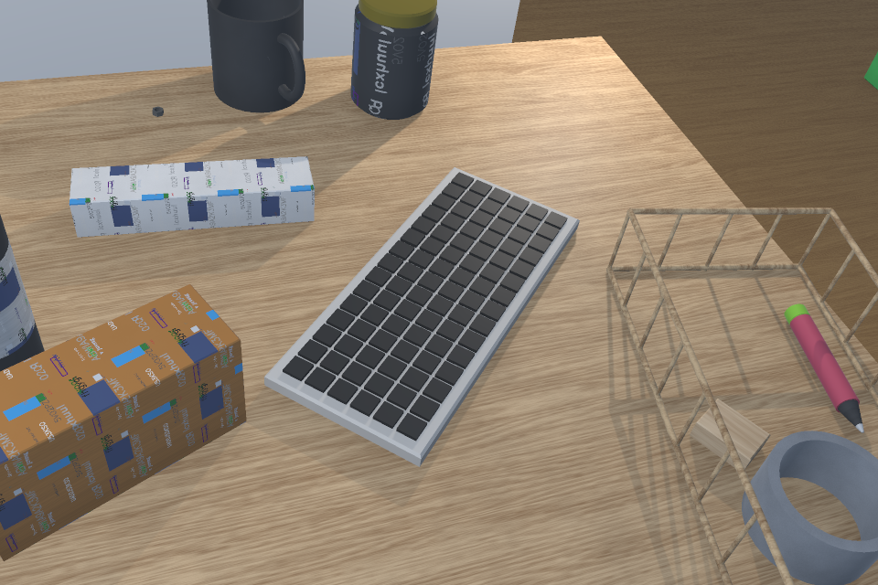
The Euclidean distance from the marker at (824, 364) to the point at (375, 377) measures 36.0 centimetres.
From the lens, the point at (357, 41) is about 84.0 centimetres away.
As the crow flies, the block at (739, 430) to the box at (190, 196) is 46.8 centimetres.
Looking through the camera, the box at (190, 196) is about 71.5 centimetres away.
